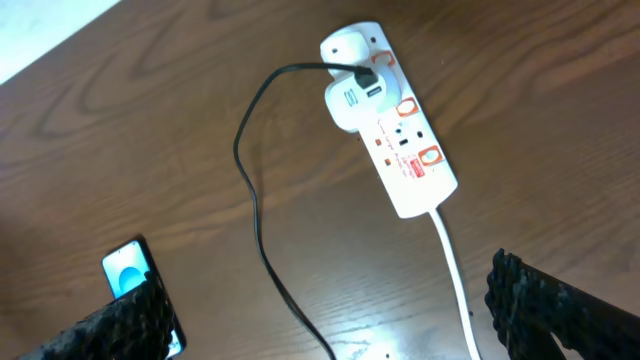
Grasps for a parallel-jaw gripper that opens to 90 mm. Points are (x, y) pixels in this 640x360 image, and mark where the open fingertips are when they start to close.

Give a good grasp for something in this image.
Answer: [[311, 85], [319, 56]]

